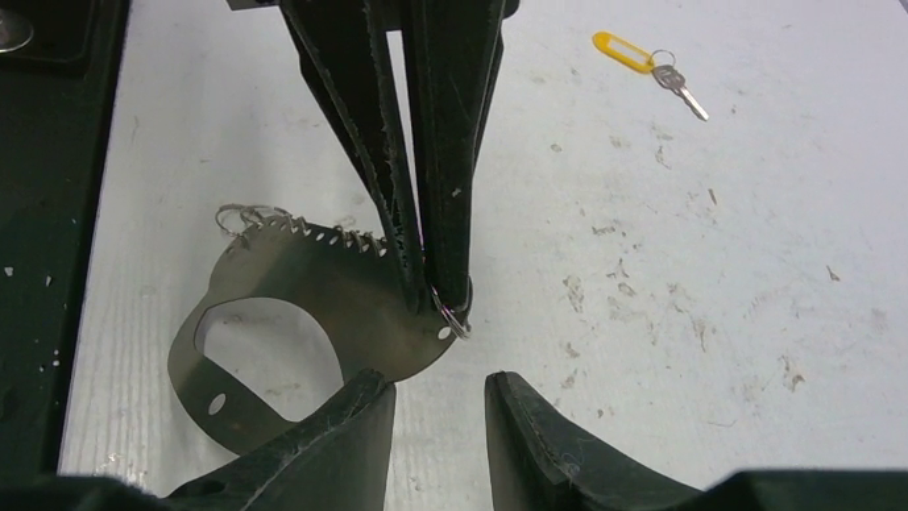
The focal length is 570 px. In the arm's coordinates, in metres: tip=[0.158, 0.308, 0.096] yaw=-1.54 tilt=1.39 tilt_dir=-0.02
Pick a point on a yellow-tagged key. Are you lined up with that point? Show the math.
Yellow-tagged key: pixel (610, 45)
Going straight down, the gripper lands at: (376, 472)
Error right in the image: about 0.152 m
Error up in the image: about 0.313 m
Image right, in the arm's axes = (cos(yaw), sin(yaw)) = (cos(-1.54), sin(-1.54)) = (0.031, -1.000)
Image up, in the arm's axes = (-sin(yaw), cos(yaw)) = (1.000, 0.031)
Move = error right * image right + error up * image up = 0.152 * (0.031, -1.000) + 0.313 * (1.000, 0.031) = (0.318, -0.142) m
Goal = tip + move = (0.158, 0.308) + (0.318, -0.142) = (0.476, 0.166) m
Length of the move = sqrt(0.318^2 + (-0.142)^2) = 0.348 m
Lined up (within 0.02 m)? 0.348 >= 0.02, so no
